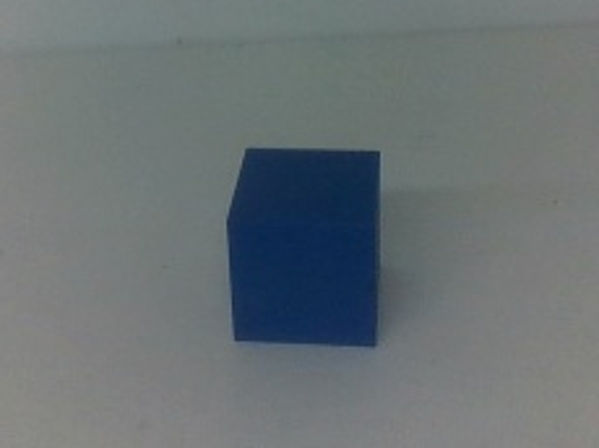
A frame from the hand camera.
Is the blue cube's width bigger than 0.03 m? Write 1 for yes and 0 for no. 1
